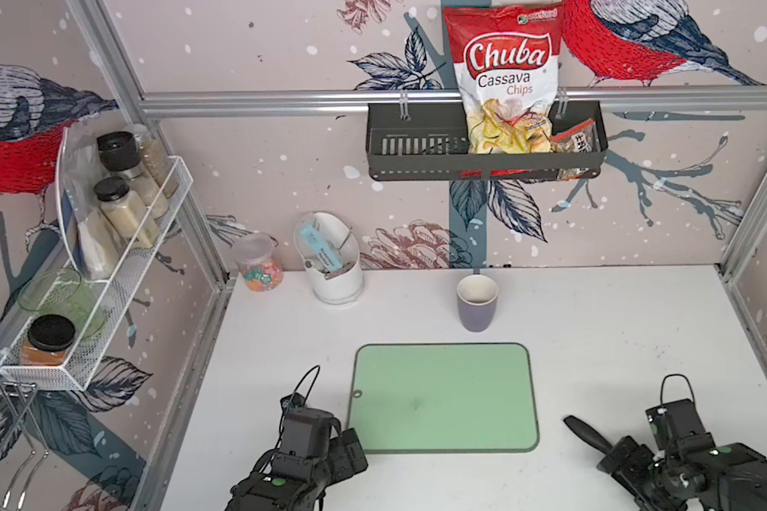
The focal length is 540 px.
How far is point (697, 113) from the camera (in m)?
1.009
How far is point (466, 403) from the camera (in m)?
0.995
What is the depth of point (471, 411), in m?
0.984
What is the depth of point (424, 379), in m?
1.032
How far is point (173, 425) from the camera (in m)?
1.039
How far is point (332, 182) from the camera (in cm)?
111.1
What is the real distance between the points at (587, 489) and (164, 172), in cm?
87.2
